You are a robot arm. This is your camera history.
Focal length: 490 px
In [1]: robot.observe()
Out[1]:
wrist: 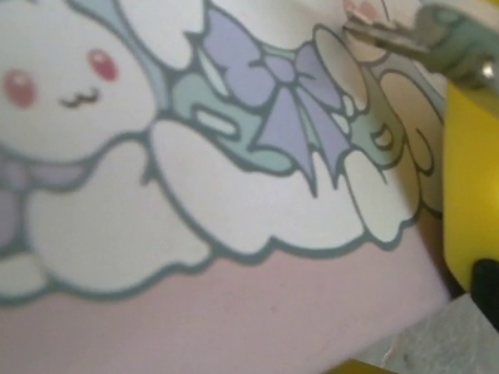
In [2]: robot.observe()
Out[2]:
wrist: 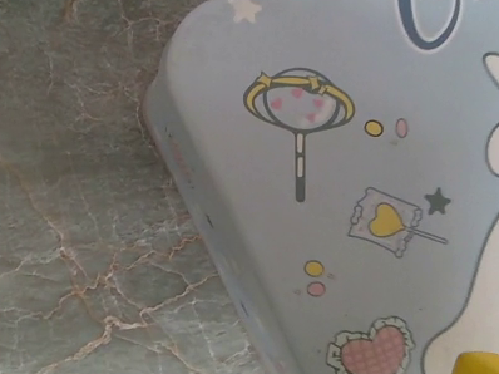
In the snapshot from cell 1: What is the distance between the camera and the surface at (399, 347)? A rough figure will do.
about 0.20 m
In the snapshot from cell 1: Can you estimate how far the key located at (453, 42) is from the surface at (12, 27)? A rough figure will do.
about 0.04 m
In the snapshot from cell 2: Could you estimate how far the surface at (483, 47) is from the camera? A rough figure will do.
about 0.10 m
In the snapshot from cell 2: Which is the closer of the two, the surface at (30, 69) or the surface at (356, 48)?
the surface at (356, 48)
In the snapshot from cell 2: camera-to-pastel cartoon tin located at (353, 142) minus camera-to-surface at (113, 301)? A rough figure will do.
about -0.06 m
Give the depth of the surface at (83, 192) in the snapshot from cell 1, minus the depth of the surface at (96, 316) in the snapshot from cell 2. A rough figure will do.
-0.12 m
